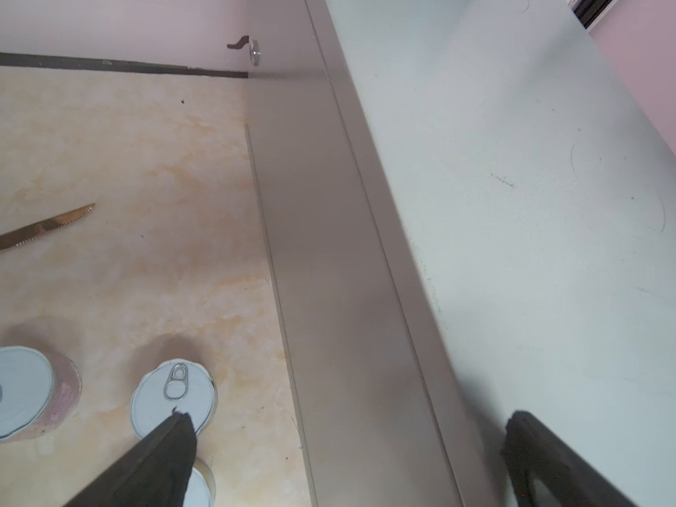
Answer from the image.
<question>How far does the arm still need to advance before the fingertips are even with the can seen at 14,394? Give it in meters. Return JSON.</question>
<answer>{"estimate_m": 0.146}</answer>
